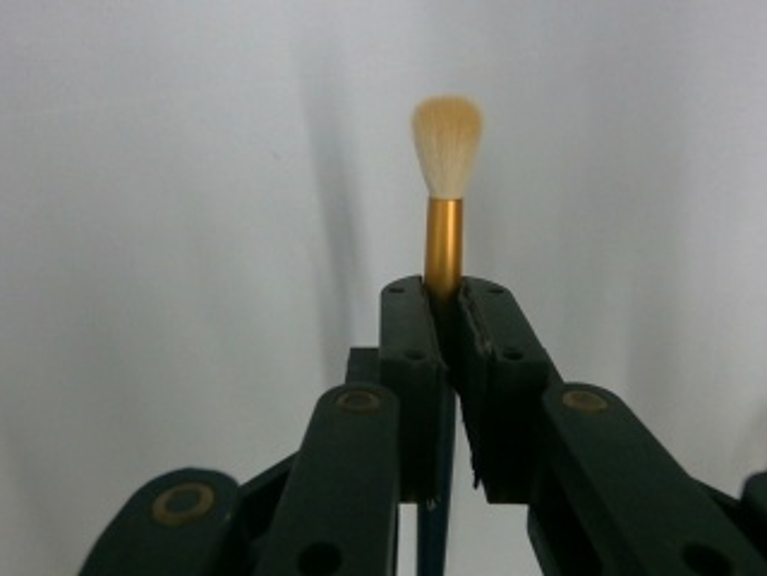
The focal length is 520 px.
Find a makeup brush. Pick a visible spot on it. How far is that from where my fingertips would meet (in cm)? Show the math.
Where the fingertips would meet: pixel (437, 326), depth ≈ 11.2 cm
Makeup brush: pixel (444, 118), depth ≈ 7.7 cm
Ahead = object depth - fingertip depth = 7.7 - 11.2 = -3.5 cm
Right of the fingertips ≈ -0.2 cm
Down from the fingertips ≈ -3.3 cm
Straight-line distance = sqrt(ahead^2 + right^2 + down^2) = sqrt((-3.5)^2 + (-0.2)^2 + (-3.3)^2) = 4.8 cm
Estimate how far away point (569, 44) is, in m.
0.135
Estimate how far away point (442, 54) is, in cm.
13.2
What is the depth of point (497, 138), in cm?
14.0
